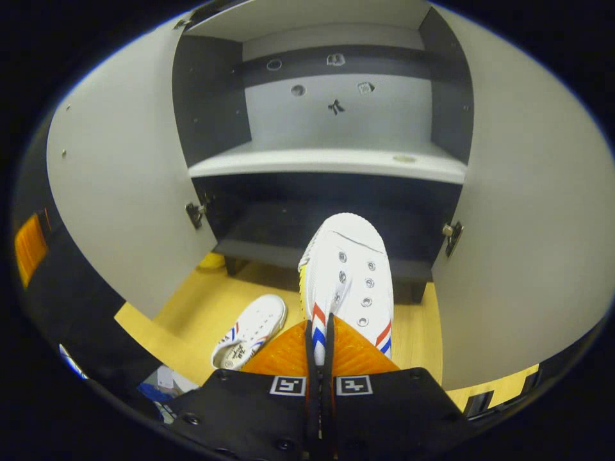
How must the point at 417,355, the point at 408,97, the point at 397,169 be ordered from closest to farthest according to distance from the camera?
1. the point at 397,169
2. the point at 417,355
3. the point at 408,97

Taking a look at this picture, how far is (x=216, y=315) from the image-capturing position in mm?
389

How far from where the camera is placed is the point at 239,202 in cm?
49.8

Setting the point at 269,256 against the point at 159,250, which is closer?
the point at 159,250

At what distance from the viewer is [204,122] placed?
1.087 ft

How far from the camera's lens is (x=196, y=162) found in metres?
0.346

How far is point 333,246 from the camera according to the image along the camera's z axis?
15.6cm

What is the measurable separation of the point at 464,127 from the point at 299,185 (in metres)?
0.432

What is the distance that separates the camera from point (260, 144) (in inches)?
18.48

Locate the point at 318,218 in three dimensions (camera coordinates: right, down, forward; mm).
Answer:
(27, -34, 487)

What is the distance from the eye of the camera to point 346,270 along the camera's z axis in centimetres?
15.2

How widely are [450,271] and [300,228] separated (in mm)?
321

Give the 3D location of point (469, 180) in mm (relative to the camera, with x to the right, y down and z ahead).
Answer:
(195, -70, 180)

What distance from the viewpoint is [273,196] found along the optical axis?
591mm

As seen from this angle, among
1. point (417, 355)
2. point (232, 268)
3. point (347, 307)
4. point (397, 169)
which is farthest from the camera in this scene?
point (232, 268)

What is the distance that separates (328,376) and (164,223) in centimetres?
35.1

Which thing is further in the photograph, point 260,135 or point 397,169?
point 260,135

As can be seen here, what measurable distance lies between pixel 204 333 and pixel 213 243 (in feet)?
0.755

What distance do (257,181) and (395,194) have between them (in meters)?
0.388

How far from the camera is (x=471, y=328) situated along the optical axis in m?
0.144

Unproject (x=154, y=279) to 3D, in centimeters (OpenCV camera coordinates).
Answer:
(-27.0, 9.4, 27.0)

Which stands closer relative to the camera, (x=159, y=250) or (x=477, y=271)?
(x=477, y=271)

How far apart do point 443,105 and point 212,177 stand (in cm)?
51.2
